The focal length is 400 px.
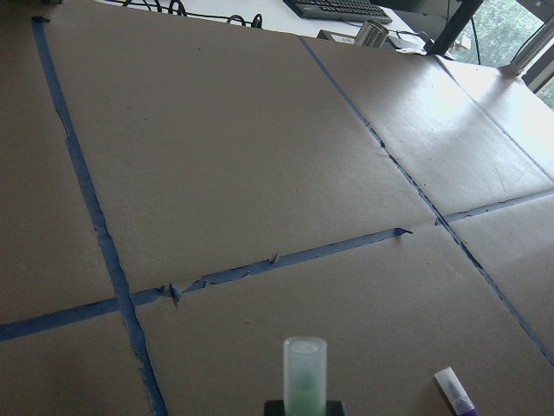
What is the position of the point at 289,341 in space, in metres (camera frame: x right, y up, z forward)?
(0.005, -0.049, 0.150)

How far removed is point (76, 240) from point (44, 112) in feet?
0.455

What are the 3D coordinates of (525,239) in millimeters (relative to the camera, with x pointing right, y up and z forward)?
(352, -42, 571)

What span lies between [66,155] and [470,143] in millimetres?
641

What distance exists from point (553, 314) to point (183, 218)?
1.486 ft

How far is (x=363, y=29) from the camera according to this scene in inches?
33.37

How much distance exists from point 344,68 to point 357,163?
250 millimetres

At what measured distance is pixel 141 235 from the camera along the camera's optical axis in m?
0.319

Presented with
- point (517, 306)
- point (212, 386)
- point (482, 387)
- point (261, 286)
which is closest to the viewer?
point (212, 386)

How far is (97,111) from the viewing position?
38.3cm

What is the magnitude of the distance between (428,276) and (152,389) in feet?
0.990

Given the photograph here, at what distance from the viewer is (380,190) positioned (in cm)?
49.9

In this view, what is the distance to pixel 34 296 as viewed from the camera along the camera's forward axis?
0.258 meters

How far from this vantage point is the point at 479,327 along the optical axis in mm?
415

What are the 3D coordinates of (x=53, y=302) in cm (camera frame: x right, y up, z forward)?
(-14.5, -6.0, 26.0)

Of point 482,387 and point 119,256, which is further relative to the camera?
point 482,387

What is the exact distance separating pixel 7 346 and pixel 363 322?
0.265 metres

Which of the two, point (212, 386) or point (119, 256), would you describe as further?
point (119, 256)

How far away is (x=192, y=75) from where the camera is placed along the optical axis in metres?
0.486

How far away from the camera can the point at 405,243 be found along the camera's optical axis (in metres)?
0.453

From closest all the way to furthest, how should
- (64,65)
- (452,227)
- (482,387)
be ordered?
(482,387) < (64,65) < (452,227)

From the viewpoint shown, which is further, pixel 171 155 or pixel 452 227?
pixel 452 227

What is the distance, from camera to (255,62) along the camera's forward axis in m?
0.570
